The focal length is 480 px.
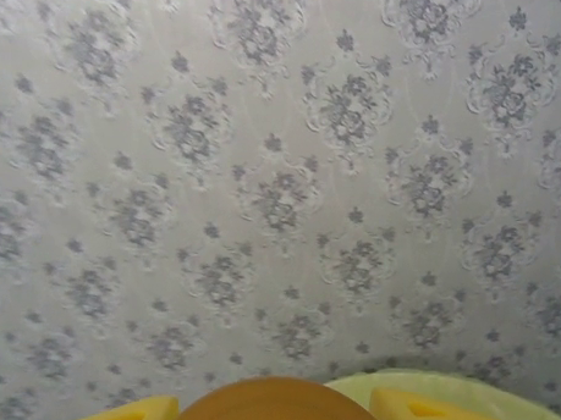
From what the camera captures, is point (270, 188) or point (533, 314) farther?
point (533, 314)

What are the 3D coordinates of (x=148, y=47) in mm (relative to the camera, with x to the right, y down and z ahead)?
(-92, -114, 336)

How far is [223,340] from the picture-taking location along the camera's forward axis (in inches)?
16.69

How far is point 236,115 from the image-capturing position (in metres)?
0.353

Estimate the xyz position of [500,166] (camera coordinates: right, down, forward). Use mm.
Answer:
(167, -33, 367)

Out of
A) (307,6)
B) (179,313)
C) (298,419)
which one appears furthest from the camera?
(179,313)

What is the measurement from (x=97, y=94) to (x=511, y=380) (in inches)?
17.16

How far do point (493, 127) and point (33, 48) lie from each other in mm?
335

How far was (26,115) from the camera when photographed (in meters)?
0.352

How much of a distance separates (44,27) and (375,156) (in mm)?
253

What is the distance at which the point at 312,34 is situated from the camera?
334 millimetres

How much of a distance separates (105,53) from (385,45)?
0.195m

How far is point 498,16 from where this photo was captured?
0.330 meters

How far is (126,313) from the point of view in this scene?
414 millimetres

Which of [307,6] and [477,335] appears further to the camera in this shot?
[477,335]

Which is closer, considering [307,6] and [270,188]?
[307,6]

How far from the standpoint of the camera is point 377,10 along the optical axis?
0.329 m

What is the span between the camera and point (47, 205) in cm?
37.8

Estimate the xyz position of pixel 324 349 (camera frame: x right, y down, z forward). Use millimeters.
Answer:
(40, 127, 428)

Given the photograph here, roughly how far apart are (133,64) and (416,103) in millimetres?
203

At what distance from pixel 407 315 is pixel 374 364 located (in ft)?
0.191

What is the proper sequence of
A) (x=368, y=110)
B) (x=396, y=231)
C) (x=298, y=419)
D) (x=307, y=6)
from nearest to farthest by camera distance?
(x=298, y=419), (x=307, y=6), (x=368, y=110), (x=396, y=231)

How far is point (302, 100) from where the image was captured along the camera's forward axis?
0.350 m
